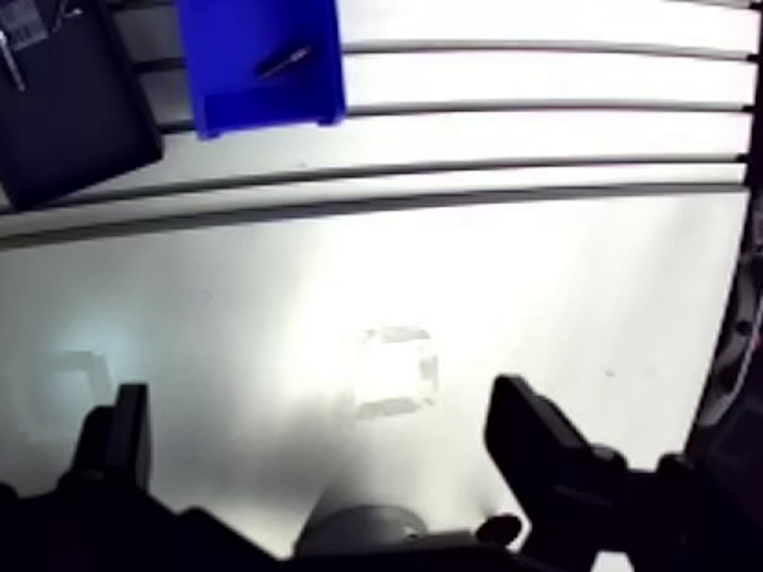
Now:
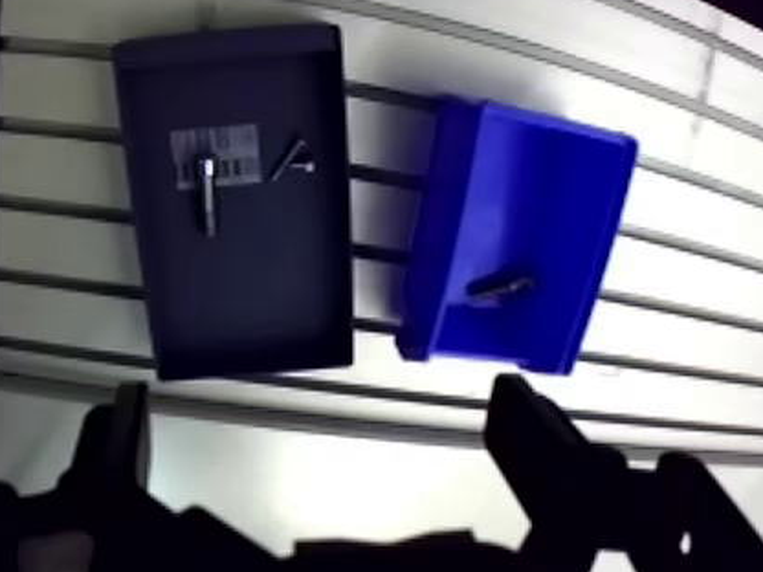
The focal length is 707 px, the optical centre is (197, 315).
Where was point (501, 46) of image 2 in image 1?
out of view
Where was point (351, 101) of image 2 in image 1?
out of view
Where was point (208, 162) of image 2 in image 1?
out of view
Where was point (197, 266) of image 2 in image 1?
[22, 117]
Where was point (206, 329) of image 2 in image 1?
[45, 164]
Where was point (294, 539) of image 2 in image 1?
[187, 338]
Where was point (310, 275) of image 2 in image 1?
[111, 98]
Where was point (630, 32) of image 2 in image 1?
out of view
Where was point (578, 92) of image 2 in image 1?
out of view
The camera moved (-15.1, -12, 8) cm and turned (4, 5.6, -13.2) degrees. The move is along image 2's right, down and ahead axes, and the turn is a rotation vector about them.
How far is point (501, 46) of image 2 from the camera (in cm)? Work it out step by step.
In image 1: out of view, so can't triangulate
Depth by eye ≈ 38.5 cm
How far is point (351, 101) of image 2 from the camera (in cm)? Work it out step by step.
In image 1: out of view, so can't triangulate
Depth by eye ≈ 40.0 cm
